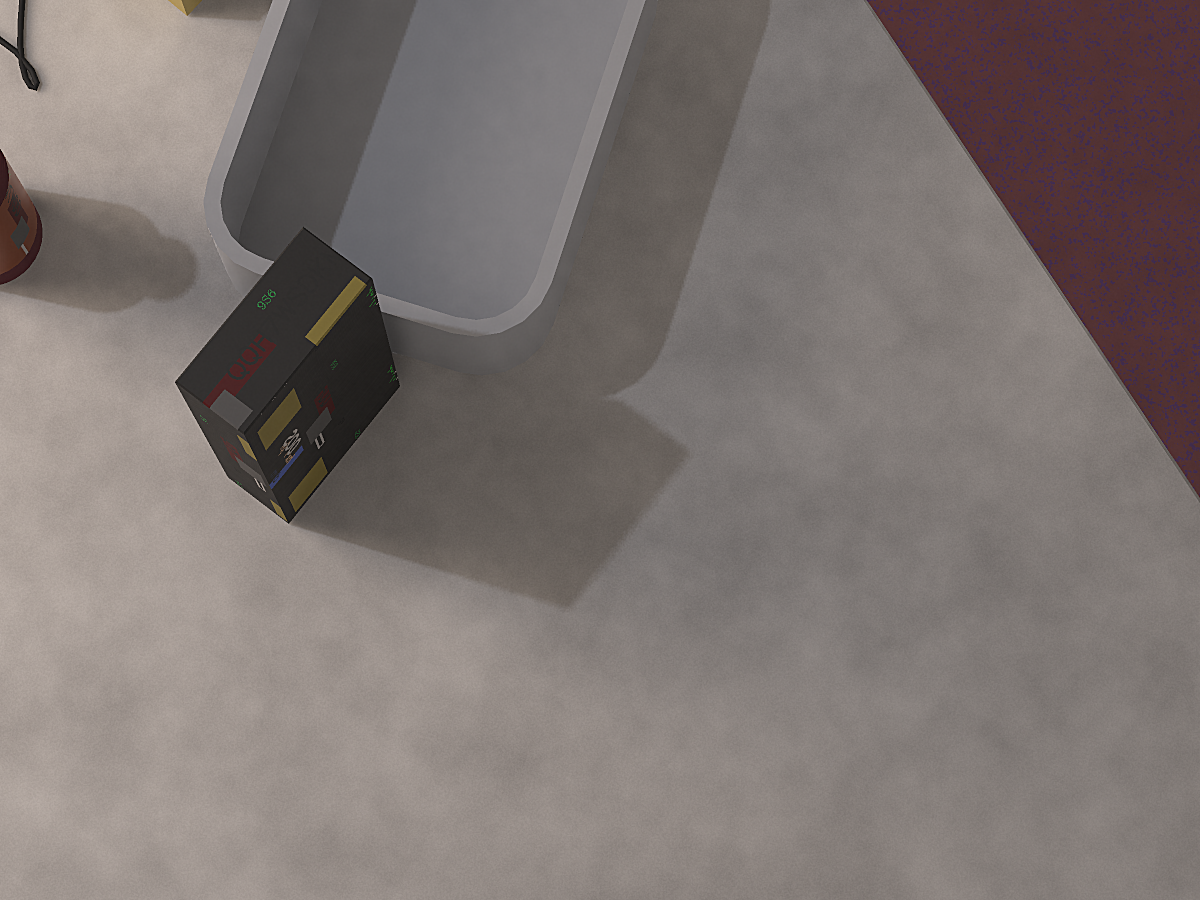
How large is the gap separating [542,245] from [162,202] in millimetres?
190

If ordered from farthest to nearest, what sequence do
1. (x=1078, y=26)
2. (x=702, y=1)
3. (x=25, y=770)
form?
(x=1078, y=26) → (x=702, y=1) → (x=25, y=770)

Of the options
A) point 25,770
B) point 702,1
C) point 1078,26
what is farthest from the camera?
point 1078,26

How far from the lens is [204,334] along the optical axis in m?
1.415

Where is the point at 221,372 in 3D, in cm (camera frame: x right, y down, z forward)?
(-16.0, -3.3, 121.9)

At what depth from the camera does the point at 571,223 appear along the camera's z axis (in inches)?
53.33

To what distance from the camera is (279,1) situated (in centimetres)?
137.8

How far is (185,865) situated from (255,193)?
331mm

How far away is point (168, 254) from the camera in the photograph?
56.06 inches

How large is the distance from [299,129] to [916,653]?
0.399 meters

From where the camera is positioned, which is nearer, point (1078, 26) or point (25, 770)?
point (25, 770)

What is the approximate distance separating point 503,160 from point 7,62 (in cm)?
25.4

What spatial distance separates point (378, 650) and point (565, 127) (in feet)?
0.909

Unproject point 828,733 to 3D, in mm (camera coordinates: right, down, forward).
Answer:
(108, 135, 1371)

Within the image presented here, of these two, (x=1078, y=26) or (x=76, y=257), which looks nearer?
(x=76, y=257)

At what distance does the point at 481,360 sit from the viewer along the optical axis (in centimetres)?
138.3

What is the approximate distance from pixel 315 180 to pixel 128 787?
1.020 feet

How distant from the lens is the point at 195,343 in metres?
1.414

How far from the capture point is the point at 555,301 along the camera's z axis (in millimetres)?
1392

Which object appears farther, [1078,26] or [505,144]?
[1078,26]

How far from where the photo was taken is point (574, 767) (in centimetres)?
136.7

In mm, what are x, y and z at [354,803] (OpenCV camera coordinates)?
(-116, 167, 1363)

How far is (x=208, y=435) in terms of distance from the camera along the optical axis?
51.28 inches
